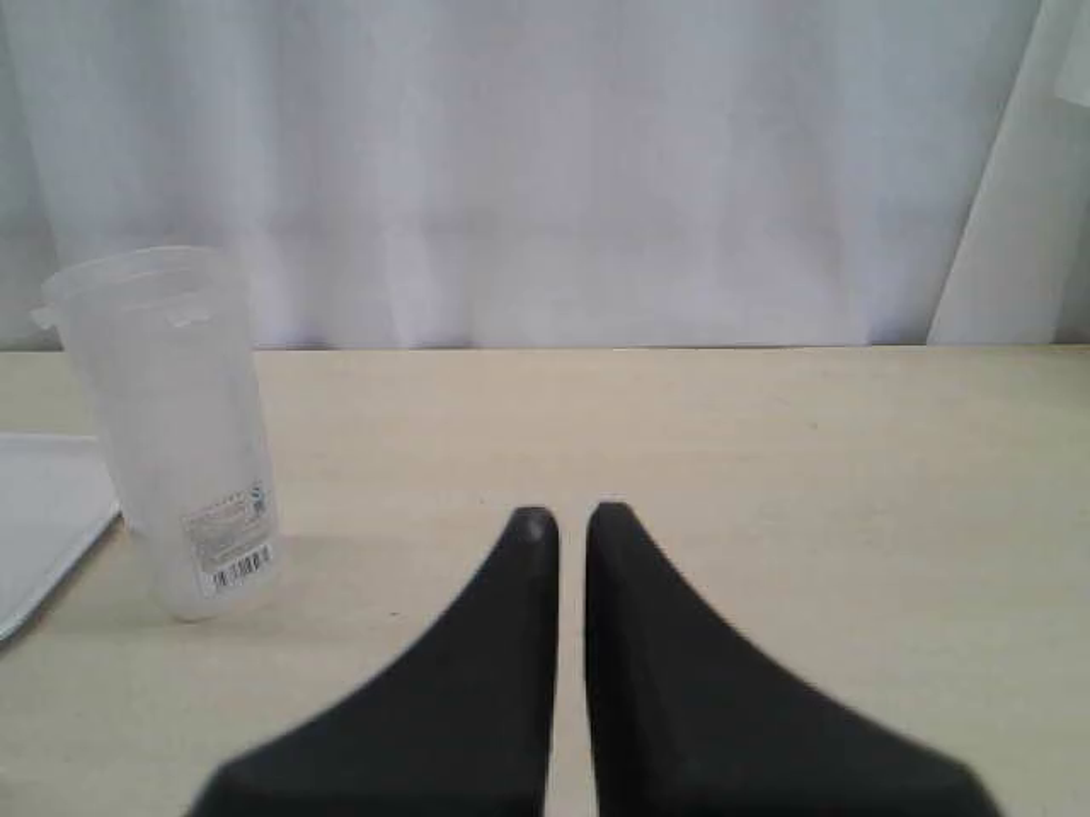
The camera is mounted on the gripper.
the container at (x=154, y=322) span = 18.0 cm
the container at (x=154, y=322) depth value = 37.7 cm
